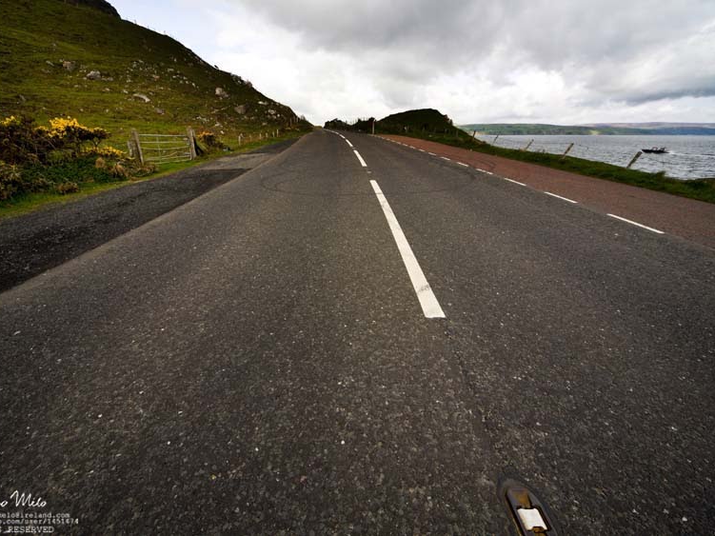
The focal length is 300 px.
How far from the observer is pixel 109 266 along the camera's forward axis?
3536 millimetres

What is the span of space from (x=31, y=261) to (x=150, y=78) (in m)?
51.1

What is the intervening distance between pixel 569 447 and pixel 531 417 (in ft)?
0.69

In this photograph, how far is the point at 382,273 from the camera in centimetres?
347

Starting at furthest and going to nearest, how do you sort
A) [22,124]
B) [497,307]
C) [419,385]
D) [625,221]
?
[22,124] → [625,221] → [497,307] → [419,385]

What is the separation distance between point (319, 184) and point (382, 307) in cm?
612

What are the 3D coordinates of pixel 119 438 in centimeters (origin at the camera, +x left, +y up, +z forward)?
(132, -94, 159)

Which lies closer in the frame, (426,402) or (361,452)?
(361,452)

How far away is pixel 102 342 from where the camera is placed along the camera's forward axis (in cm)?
229

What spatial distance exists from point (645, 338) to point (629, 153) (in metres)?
94.6

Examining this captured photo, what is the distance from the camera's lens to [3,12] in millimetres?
40097

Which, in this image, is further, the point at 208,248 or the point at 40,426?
the point at 208,248

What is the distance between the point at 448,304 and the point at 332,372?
1.38 meters

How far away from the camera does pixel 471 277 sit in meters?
3.48

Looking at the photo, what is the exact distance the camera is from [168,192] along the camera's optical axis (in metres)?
7.40

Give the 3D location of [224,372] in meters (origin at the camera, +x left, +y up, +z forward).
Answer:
(0.94, -0.73, 2.05)

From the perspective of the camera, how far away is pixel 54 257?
381 centimetres

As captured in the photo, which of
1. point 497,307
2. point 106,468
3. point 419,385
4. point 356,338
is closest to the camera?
point 106,468

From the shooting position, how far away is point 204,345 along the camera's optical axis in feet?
7.54

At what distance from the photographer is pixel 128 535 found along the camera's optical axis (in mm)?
1209

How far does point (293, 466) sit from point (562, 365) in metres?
1.98

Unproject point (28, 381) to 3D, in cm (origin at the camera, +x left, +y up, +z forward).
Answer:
(225, -77, 192)

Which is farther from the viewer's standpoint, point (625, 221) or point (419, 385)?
point (625, 221)
